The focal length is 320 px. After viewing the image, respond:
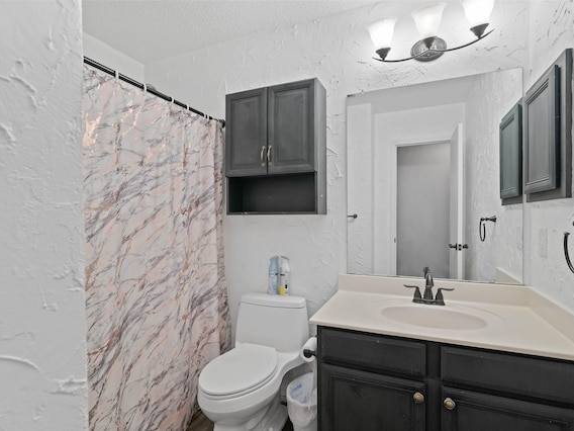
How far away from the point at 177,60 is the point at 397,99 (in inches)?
65.6

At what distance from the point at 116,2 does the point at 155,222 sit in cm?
130

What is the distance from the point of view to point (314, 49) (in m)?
2.00

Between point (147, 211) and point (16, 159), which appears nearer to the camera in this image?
point (16, 159)

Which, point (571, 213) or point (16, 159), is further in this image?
point (571, 213)

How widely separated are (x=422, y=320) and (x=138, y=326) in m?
1.40

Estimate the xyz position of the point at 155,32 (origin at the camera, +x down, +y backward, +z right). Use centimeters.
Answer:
(-121, -214, -87)

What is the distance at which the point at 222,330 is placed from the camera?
2.21 m

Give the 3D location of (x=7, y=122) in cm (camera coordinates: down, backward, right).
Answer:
(-10, -34, -29)

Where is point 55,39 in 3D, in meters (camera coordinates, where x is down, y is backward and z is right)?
(-0.21, -0.40, -0.28)

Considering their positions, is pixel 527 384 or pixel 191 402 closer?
pixel 527 384

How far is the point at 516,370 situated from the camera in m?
1.12

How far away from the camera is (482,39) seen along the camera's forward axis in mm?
1660

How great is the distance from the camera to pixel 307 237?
2.03 metres

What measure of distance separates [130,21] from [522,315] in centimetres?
268

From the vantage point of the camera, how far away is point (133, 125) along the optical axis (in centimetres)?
156

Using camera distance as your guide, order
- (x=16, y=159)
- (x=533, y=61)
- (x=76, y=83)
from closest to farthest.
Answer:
(x=16, y=159)
(x=76, y=83)
(x=533, y=61)

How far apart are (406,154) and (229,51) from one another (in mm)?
1418

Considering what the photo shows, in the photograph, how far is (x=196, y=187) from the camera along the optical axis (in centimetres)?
199

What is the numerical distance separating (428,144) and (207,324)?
1.69 m

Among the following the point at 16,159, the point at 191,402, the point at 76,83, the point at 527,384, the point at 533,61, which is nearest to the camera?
the point at 16,159

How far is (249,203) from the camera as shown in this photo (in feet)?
7.24

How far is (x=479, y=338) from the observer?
1.20m
